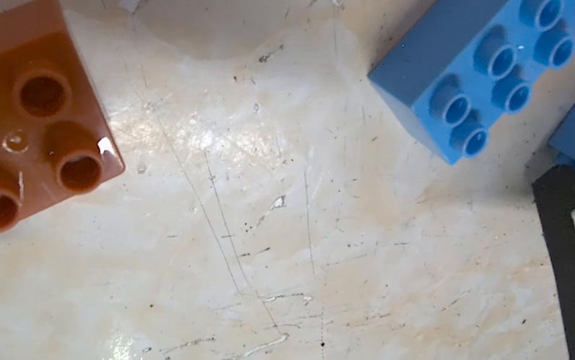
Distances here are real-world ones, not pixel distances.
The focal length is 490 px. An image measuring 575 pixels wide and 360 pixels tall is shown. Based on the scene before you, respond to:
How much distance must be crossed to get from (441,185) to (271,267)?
0.231 feet

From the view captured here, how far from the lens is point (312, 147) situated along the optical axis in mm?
146

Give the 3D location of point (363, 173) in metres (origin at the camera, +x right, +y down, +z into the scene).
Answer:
(0.024, -0.003, 0.163)

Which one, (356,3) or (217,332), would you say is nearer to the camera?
(356,3)

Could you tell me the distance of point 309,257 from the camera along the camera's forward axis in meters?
0.173

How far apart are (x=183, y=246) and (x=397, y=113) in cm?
7.3

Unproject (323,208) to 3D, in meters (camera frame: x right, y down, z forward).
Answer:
(0.011, 0.008, 0.163)

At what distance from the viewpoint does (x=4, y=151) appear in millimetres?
82

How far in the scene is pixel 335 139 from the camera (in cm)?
14.9

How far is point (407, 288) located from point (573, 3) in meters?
0.119

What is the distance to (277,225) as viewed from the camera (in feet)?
0.514

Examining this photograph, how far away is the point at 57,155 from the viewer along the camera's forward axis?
3.30 inches

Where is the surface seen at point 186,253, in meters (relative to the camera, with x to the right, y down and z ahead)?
(-0.031, 0.020, 0.144)

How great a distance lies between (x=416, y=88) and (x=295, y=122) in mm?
33

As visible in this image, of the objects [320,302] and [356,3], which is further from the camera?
[320,302]

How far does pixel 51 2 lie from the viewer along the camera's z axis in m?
0.087

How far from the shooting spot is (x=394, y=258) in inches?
7.83

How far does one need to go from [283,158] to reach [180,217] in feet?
0.111

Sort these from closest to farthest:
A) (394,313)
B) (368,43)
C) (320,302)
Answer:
(368,43)
(320,302)
(394,313)

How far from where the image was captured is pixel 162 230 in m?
0.135

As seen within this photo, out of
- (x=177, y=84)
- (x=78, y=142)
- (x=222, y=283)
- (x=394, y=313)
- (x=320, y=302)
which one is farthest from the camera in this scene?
(x=394, y=313)

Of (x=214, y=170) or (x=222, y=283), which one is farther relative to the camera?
(x=222, y=283)

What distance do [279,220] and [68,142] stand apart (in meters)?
0.082
